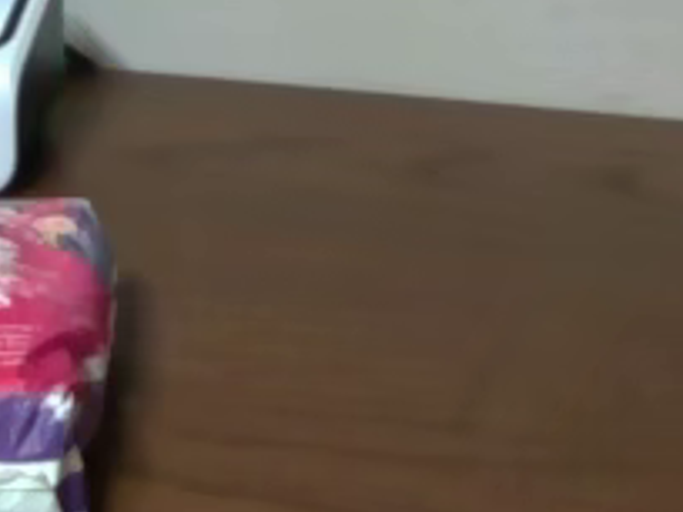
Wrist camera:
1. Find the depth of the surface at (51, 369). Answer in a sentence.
The camera is 29.9 cm from the surface at (51, 369).
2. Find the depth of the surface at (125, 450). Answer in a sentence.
The camera is 35.6 cm from the surface at (125, 450).
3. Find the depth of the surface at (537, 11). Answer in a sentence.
The camera is 59.5 cm from the surface at (537, 11).
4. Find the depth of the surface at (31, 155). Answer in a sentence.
The camera is 52.7 cm from the surface at (31, 155).
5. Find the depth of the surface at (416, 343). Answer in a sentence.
The camera is 42.1 cm from the surface at (416, 343).
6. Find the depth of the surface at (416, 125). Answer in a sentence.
The camera is 58.8 cm from the surface at (416, 125).
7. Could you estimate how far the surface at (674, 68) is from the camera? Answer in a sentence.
It's about 60.7 cm away.
